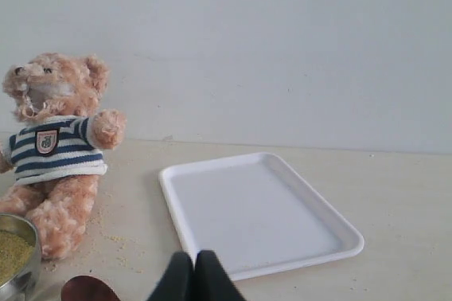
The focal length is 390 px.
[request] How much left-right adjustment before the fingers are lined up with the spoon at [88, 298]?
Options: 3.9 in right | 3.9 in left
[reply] 3.9 in left
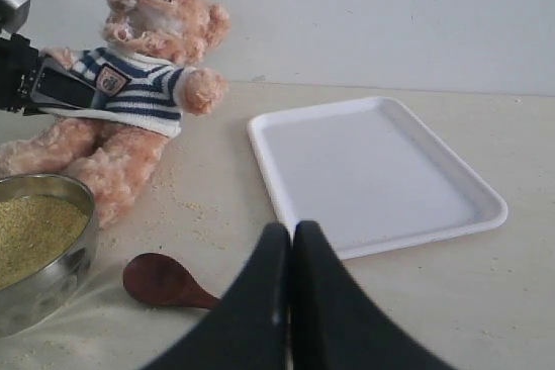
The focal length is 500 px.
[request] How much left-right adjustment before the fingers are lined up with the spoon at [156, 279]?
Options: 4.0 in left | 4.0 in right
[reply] 4.0 in left
